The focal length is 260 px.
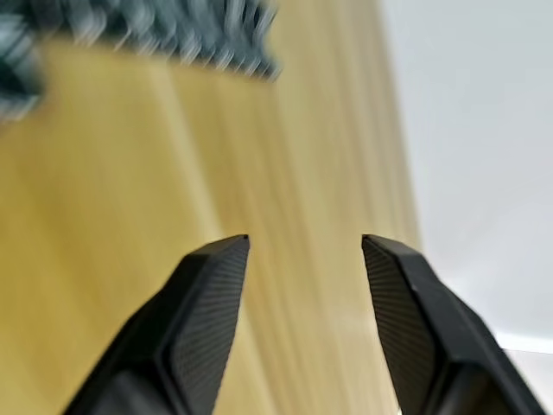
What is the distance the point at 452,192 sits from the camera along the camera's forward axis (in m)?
0.648

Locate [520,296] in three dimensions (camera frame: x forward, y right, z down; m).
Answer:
(0.615, 0.565, 0.176)

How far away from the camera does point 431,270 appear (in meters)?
0.069

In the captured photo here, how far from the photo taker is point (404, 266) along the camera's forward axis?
0.227 ft

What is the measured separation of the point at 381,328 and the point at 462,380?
28 mm

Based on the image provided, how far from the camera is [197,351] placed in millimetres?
61

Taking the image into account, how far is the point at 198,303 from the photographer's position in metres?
0.061

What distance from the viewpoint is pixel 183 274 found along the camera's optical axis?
67mm

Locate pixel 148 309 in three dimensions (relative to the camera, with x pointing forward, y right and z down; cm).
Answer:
(5.9, -3.0, 2.0)

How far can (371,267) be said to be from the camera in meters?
0.090

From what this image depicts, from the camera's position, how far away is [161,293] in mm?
62

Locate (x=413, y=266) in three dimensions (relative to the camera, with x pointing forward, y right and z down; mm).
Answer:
(70, 35, 12)

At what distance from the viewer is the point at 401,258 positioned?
0.236 feet
